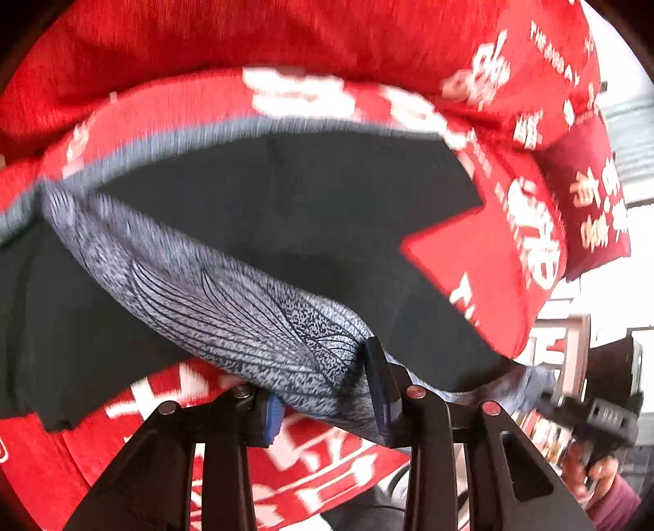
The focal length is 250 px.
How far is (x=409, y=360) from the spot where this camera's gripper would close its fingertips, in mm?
141

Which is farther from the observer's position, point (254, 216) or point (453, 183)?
point (453, 183)

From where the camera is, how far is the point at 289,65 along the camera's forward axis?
220 millimetres

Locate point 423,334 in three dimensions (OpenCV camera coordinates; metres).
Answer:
(0.100, 0.061, 0.248)

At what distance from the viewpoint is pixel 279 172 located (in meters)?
0.20

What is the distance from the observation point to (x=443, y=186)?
0.30 m

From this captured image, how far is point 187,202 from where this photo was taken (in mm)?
173

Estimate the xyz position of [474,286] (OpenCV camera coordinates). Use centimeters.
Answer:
(20.0, 1.2, 30.3)

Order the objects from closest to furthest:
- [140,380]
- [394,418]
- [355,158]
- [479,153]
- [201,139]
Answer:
[394,418] → [140,380] → [201,139] → [355,158] → [479,153]

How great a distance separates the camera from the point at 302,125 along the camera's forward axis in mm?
220

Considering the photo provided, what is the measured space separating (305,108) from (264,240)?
0.18 m

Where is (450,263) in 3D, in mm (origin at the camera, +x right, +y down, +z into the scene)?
(150, -18, 284)

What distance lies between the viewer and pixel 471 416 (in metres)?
0.07

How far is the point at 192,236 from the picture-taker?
17.1cm

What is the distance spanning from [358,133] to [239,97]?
0.469 ft

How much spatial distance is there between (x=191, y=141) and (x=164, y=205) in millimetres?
66

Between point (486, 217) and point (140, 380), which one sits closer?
point (140, 380)

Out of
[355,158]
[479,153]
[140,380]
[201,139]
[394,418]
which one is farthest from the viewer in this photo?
[479,153]

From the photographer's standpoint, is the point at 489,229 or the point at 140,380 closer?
the point at 140,380

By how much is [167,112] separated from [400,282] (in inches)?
12.13

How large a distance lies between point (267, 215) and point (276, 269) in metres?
0.05

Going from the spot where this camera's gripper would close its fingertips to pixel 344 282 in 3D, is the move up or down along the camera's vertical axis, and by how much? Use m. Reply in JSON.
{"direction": "up", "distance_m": 0.030}

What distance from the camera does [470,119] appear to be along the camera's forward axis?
0.39 metres

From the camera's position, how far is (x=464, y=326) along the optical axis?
283 millimetres

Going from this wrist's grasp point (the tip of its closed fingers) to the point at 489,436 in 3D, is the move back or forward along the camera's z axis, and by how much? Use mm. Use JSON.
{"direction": "back", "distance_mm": 81}

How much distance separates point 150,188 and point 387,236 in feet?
0.75

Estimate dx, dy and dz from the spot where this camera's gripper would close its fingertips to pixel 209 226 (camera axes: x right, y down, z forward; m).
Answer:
(-0.093, -0.075, 0.047)
